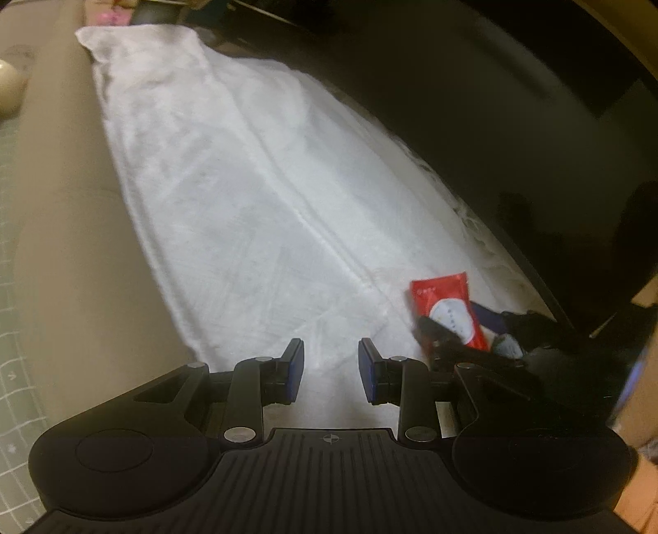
<question>Can you tell how far point <476, 172> is from the camera? Reply in plain English.</question>
<answer>Roughly 38.8 centimeters.</answer>
<question>I want to know how far point <252, 217> is from the camera. Reply in plain English.</question>
<answer>About 25.6 centimeters.</answer>
<question>depth of point <145, 328>
Reply in plain English.</question>
<answer>Approximately 16.5 centimeters.</answer>
<question>From where this photo was taken, how far away is point <181, 374>? Reply in plain English.</question>
<answer>Around 8.2 centimeters.</answer>
